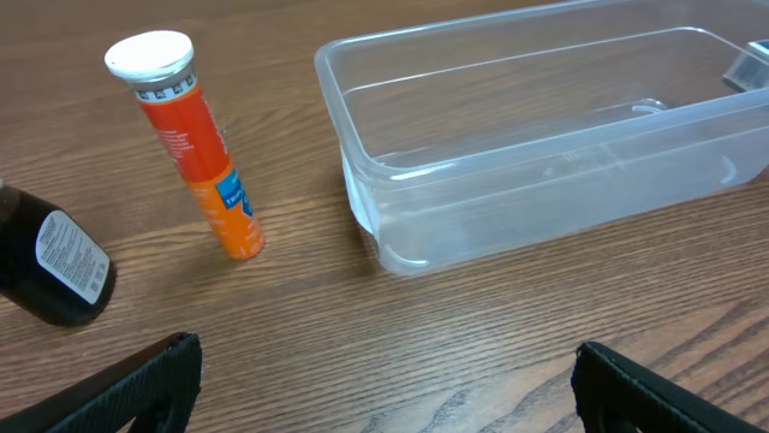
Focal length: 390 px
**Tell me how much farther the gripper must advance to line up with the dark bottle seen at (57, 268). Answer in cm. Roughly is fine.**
It's 10 cm.

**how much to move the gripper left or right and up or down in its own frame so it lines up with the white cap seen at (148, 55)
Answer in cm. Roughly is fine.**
You'd move 10 cm left and 6 cm up.

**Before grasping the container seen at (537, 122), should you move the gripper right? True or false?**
True.

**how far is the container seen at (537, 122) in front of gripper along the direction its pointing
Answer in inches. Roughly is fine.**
Roughly 11 in ahead of the tips.

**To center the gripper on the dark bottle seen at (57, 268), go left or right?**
Going by the photo, left.

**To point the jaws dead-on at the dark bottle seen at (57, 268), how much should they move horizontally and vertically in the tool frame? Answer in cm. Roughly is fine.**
Shift 17 cm left and 4 cm down.

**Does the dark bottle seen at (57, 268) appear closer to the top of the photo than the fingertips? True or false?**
True.

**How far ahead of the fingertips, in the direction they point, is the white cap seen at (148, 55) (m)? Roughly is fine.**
Something like 0.10 m.

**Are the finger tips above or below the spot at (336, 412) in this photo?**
The finger tips appear above the spot at (336, 412) in the photo.

